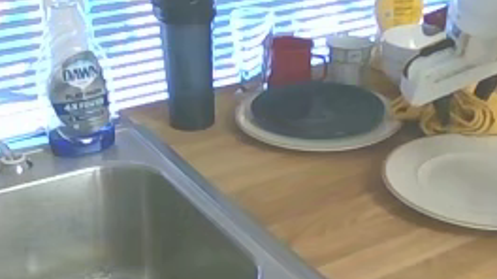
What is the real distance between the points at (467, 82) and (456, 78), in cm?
2.8
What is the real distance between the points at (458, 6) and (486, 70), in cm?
14.0
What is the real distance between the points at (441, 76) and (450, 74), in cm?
1.5
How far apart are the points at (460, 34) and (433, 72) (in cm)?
6.0
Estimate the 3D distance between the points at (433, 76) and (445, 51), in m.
0.033
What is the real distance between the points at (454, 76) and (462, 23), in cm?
9.5
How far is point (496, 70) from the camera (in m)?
0.988
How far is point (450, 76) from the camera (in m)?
0.958
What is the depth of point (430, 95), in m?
0.973
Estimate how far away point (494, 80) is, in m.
1.022
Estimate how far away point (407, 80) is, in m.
0.958
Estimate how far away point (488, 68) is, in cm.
97.7
